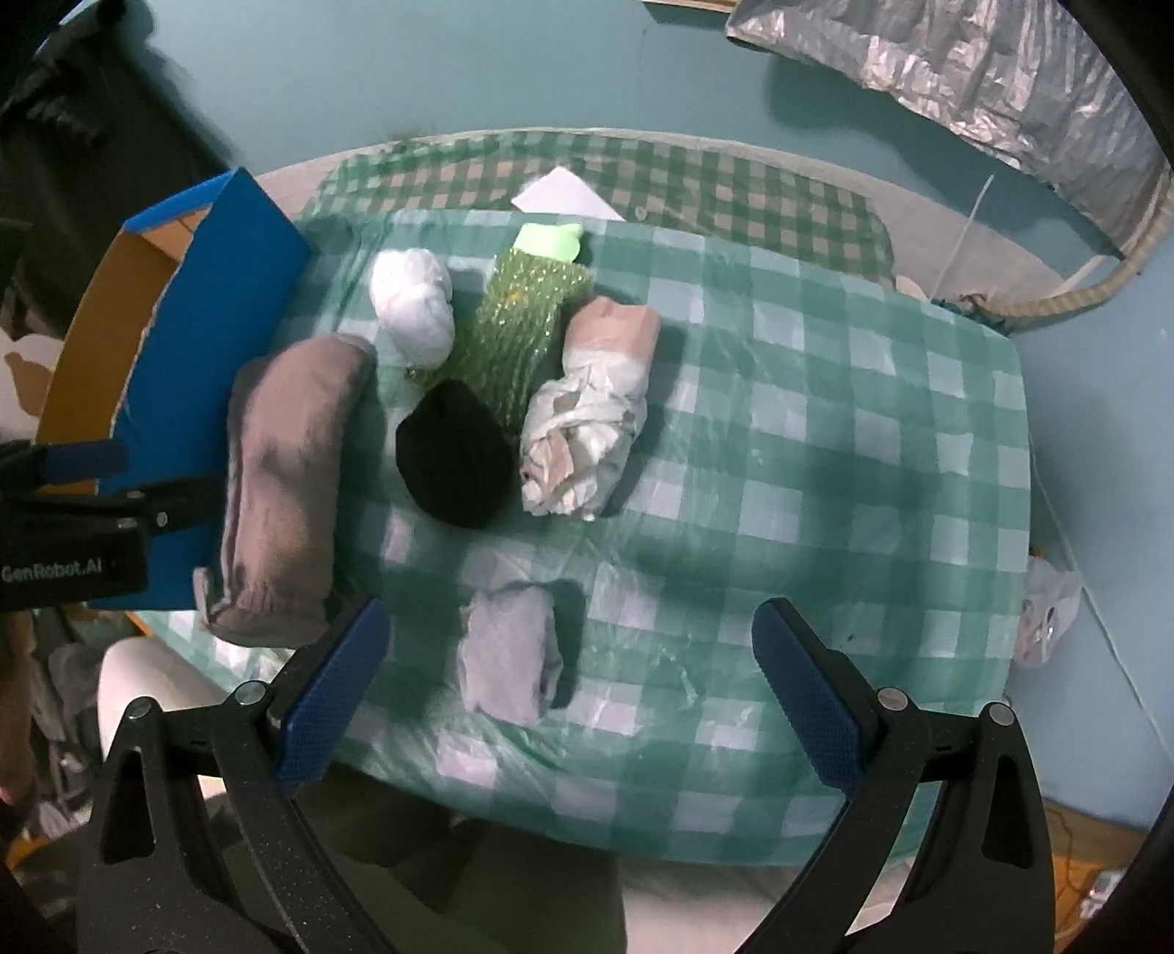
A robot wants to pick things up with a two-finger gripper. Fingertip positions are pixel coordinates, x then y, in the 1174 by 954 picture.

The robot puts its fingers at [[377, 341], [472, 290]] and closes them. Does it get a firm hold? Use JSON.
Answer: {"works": true}

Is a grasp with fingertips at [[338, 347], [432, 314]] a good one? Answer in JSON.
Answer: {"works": false, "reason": "finger_hits_object"}

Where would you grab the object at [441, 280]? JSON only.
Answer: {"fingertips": [[371, 335], [471, 299]]}

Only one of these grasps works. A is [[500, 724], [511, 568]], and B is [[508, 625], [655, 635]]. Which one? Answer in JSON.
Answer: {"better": "A", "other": "finger_hits_object"}

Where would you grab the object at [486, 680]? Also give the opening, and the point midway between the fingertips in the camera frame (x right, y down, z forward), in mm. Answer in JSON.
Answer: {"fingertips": [[447, 652], [581, 650]], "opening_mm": 71, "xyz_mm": [-29, 91, 218]}

